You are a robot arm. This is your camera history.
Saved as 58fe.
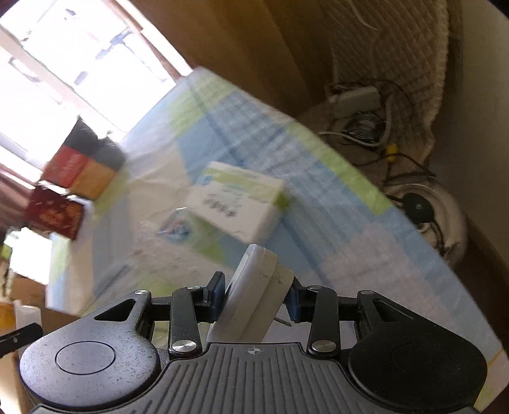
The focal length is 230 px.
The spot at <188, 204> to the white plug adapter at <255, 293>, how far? 213 millimetres
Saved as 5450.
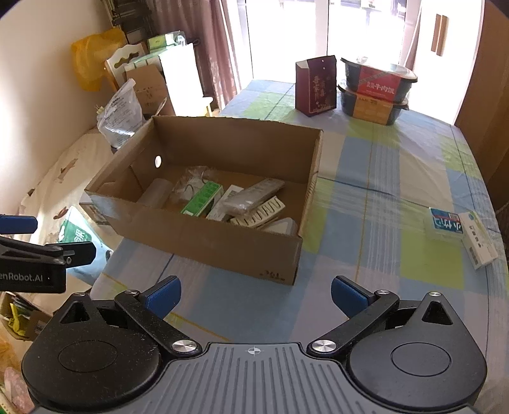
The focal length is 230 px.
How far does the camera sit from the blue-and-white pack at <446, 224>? 336 millimetres
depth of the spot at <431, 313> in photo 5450 70 millimetres
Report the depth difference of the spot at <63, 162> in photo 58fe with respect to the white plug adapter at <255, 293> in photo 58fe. 279 millimetres
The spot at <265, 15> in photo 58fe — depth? 525 millimetres
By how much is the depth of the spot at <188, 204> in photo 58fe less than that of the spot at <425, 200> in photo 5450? 114 millimetres
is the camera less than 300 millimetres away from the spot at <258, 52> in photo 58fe No
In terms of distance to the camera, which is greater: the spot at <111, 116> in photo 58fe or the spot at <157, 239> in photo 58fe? The spot at <111, 116> in photo 58fe
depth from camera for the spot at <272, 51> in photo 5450 1564 millimetres
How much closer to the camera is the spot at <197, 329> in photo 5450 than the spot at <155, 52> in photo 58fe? 733 millimetres
